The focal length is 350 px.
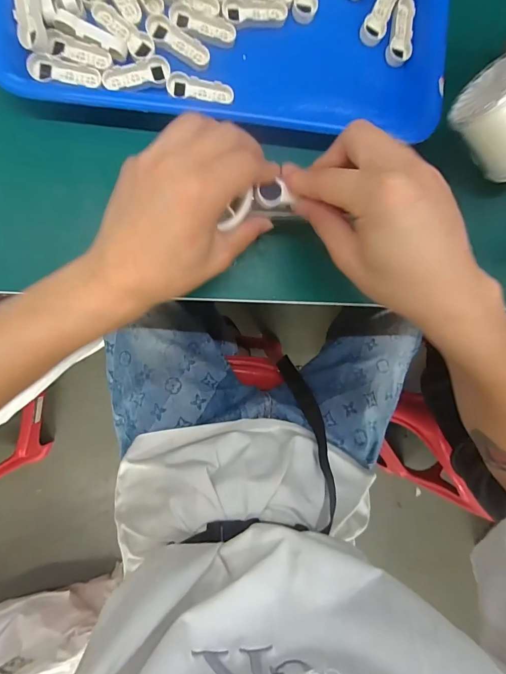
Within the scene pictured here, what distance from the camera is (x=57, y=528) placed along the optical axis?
1051mm

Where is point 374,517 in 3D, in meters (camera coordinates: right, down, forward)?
(0.381, 0.568, 1.127)

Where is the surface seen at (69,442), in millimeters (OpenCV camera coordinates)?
(-516, 294, 991)

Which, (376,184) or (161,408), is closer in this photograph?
(376,184)

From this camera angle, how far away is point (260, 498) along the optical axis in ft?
1.30

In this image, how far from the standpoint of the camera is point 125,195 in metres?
0.20

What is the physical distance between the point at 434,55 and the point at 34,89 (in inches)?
11.96

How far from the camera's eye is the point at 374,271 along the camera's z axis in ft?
0.66

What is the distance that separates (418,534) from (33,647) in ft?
3.48

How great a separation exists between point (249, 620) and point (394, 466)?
831 mm

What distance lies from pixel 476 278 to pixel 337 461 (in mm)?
319

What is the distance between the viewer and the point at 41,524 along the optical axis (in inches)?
40.00

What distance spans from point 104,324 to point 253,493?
278mm

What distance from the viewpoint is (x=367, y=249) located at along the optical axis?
19.9 cm

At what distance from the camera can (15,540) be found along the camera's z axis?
3.280 feet

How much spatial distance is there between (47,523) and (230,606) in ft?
3.31

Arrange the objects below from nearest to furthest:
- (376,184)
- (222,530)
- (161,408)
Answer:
(376,184) < (222,530) < (161,408)

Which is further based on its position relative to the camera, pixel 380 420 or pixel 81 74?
pixel 380 420

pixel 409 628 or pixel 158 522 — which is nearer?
pixel 409 628

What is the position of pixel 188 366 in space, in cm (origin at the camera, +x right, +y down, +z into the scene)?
(-8.7, 3.9, 47.5)

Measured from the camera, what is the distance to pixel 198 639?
0.816ft

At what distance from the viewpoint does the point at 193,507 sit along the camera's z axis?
39.6 cm

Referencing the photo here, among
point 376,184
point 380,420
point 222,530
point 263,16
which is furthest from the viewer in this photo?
point 380,420
